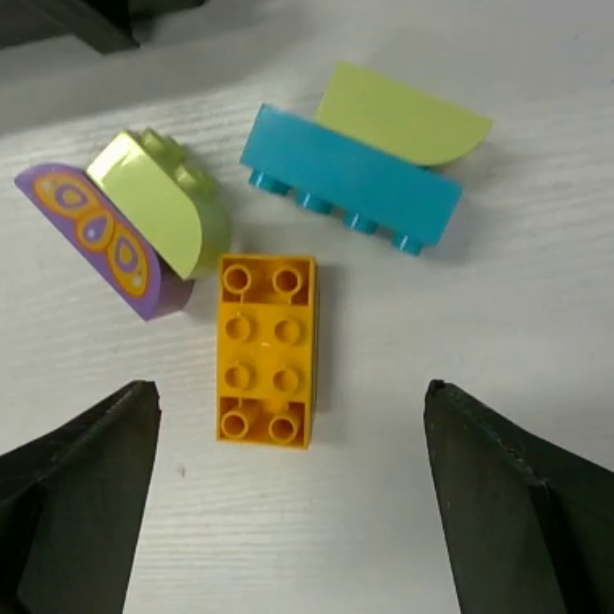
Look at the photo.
Input: Suppose the teal lego seen at (335, 172) was accidentally set down in the purple brick seen at (58, 189)'s spot. To return it, should it go left or right in this view? Format: JSON
Output: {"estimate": "right"}
Input: Which way should the purple brick seen at (58, 189) be pushed to move it toward the nearest side edge of the photo, left or right? Format: JSON
Output: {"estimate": "left"}
